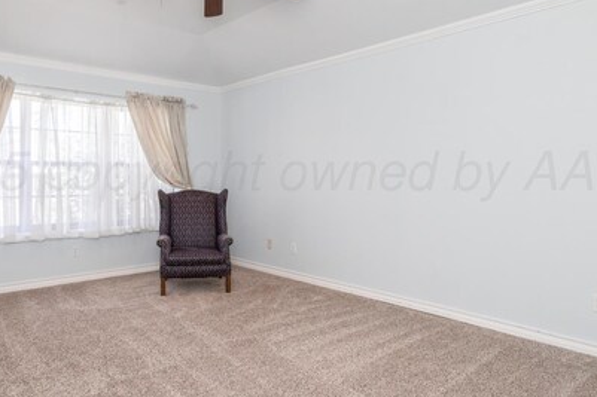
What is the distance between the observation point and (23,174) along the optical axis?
4.21 m

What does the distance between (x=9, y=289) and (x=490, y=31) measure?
16.9ft

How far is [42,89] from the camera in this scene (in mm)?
4298

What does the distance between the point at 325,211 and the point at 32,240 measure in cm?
322

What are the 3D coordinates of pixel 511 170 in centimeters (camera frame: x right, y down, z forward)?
(165, -23, 351)

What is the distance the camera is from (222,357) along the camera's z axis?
2.89 meters

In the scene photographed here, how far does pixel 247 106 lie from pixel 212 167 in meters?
1.05

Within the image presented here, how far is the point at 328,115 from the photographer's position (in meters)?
4.72

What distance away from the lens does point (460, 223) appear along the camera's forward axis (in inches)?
150

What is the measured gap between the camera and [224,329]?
3405 millimetres

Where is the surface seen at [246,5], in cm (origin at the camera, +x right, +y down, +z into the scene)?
(-48, -176, 370)

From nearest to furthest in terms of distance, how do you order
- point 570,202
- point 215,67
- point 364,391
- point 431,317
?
point 364,391
point 570,202
point 431,317
point 215,67

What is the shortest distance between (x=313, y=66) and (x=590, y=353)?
3542 mm

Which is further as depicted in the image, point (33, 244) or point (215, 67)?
point (215, 67)

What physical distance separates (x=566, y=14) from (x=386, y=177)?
1876 mm

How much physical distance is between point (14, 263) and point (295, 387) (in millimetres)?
3449

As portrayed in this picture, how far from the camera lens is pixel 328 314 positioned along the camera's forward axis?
388 cm

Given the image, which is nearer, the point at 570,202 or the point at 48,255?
the point at 570,202

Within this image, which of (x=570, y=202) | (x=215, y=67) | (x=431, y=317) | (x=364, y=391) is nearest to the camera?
(x=364, y=391)

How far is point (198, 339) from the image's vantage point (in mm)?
3170

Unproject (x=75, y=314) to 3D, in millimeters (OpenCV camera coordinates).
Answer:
(-1986, 1027, 3600)

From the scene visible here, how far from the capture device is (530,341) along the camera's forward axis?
3.41 m
